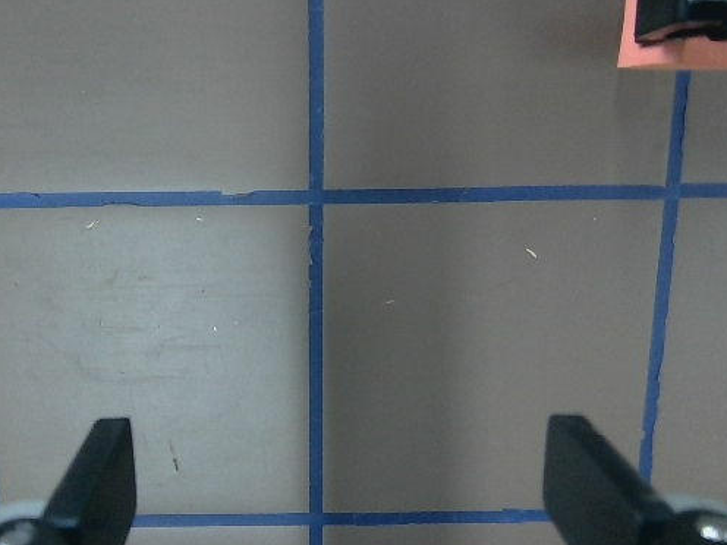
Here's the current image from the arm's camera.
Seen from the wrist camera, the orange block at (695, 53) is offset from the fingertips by 193 mm right.
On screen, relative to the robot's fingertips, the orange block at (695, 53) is higher.
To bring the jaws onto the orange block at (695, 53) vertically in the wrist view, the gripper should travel 105 mm up.
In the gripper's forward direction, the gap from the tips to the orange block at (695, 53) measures 223 mm.
